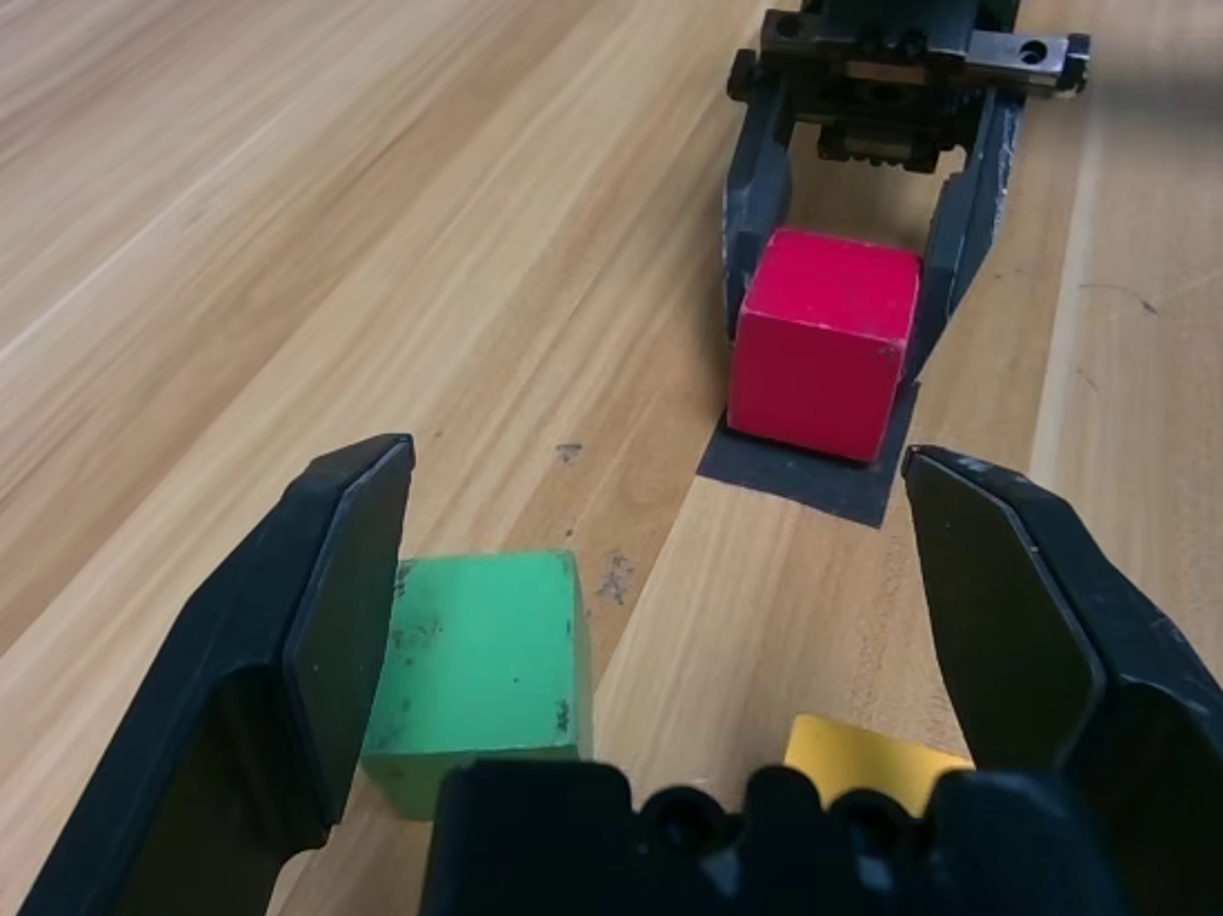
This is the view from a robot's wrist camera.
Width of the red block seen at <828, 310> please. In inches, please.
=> Approximately 1.5 inches.
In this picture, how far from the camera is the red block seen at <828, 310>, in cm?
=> Approximately 20.5 centimetres.
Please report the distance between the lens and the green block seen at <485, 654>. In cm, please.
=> Estimated at 16.0 centimetres.
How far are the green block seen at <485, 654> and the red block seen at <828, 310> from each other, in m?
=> My estimate is 0.111 metres.
